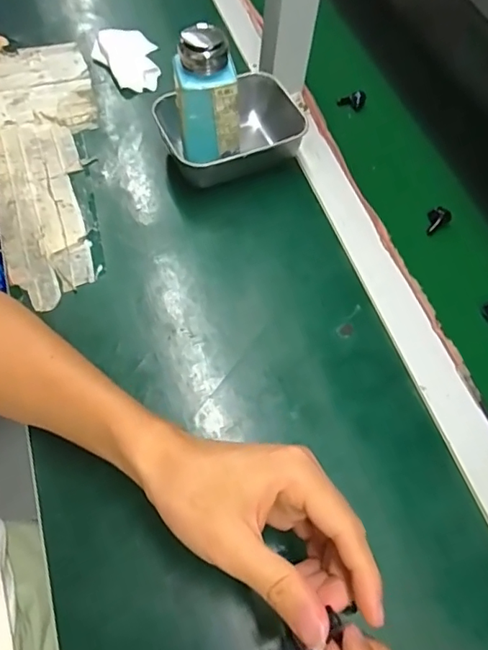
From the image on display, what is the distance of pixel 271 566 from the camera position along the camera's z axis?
9.89 inches

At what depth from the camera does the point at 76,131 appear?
1.782 feet

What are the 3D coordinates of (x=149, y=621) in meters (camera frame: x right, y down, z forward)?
(-0.062, 0.194, 0.336)

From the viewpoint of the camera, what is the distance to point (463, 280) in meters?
0.492

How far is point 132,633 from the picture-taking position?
332mm

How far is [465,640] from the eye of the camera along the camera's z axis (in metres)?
0.326

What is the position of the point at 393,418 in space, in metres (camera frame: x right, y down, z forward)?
(0.116, 0.073, 0.398)

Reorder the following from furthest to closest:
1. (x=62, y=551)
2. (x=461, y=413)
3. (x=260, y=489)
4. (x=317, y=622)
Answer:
(x=461, y=413)
(x=62, y=551)
(x=260, y=489)
(x=317, y=622)

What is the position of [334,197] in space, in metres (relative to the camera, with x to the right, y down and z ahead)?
(0.092, -0.129, 0.520)

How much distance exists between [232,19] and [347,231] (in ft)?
1.131

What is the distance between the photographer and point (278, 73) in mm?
550

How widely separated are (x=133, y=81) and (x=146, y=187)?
0.158m

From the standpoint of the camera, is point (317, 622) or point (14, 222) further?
point (14, 222)

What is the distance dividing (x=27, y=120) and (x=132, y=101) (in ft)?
0.371

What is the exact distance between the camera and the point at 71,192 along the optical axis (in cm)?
50.0

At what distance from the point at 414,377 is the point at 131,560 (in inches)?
10.09

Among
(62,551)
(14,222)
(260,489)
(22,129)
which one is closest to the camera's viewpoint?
(260,489)

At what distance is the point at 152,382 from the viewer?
407mm

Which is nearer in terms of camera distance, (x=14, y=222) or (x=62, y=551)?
(x=62, y=551)

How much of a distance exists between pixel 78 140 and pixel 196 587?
17.19 inches

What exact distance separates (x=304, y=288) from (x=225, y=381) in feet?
0.380

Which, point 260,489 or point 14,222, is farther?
point 14,222

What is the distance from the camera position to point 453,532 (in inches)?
14.05
